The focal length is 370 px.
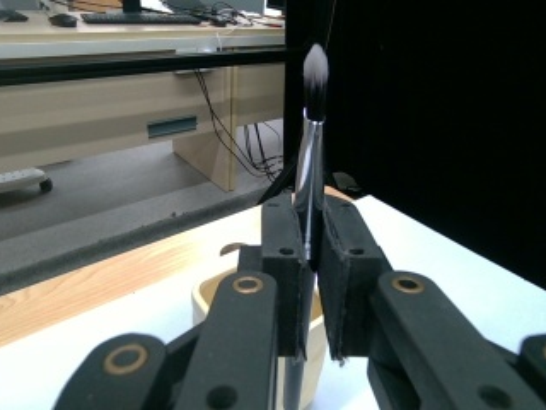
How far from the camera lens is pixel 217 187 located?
6.211 feet

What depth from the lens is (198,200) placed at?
1.765 m

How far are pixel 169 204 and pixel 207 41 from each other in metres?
0.737

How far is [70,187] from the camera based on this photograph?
1.793m

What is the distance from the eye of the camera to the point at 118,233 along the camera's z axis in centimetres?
150.6

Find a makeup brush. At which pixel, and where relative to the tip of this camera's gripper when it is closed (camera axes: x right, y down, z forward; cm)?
(311, 154), offset (0.2, -2.1, -1.7)

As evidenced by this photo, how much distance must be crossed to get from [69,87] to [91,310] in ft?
3.539

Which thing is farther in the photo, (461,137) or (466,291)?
(461,137)

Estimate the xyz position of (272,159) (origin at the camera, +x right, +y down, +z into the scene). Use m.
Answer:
(-0.006, -0.262, 2.148)

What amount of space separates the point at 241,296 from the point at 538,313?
471 mm

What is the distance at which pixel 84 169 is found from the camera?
1.950 meters

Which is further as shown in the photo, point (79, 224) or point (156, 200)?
point (156, 200)

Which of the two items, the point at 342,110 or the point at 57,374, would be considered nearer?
the point at 57,374

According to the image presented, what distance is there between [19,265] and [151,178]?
756mm

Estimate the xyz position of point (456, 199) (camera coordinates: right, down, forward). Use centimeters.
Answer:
(56.8, -1.9, 115.2)

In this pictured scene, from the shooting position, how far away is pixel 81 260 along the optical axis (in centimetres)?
135.3

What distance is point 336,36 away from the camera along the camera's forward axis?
1312mm

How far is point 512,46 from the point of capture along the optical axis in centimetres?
90.3
